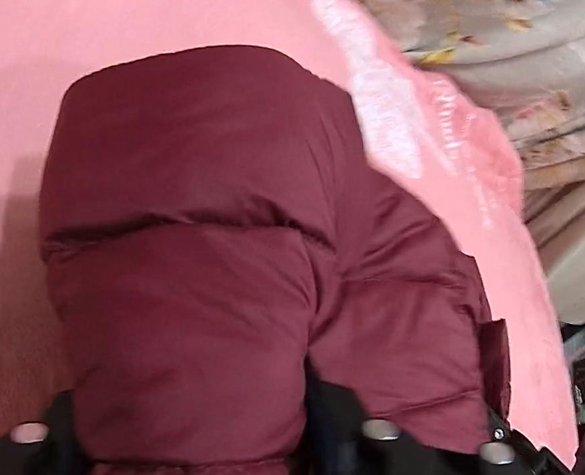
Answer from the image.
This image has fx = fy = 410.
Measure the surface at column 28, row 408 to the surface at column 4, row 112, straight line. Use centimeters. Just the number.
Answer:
14.6
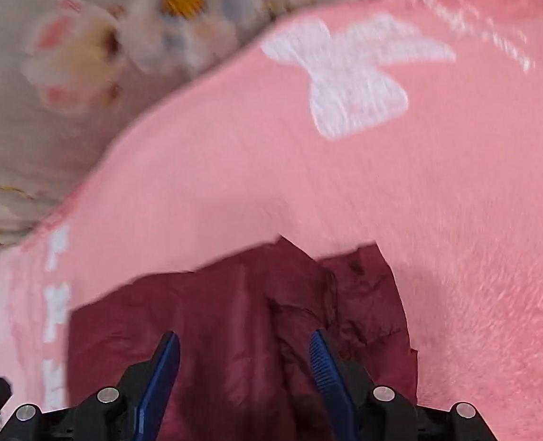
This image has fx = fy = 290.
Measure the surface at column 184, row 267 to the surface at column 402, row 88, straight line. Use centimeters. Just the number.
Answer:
30.0
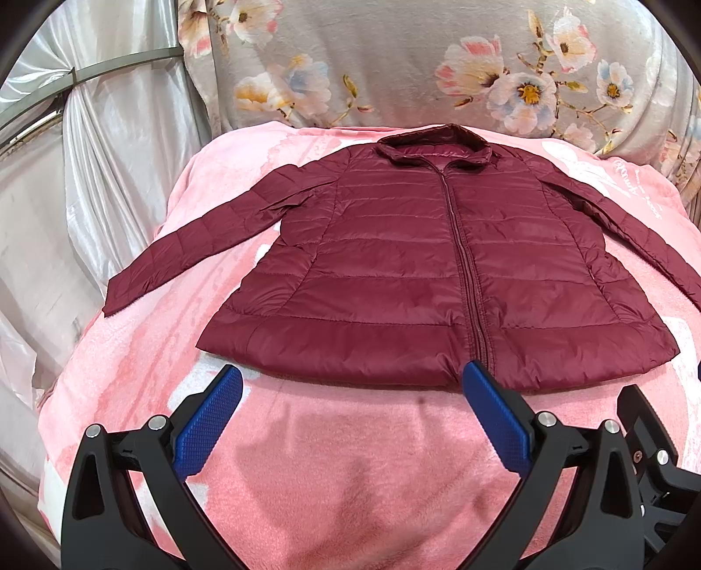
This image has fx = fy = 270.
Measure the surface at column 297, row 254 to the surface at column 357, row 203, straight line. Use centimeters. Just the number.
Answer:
13.8
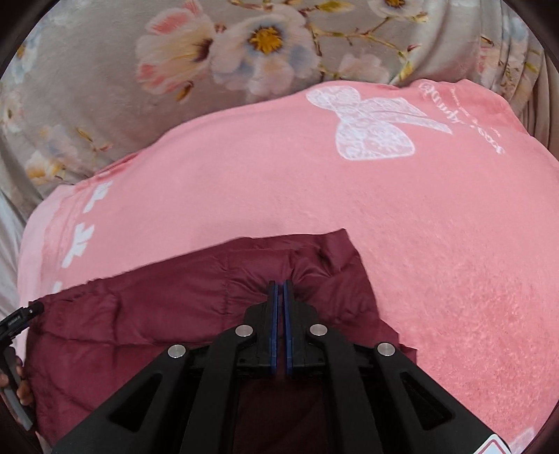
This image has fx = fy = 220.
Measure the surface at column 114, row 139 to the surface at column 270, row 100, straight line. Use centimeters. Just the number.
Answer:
38.2
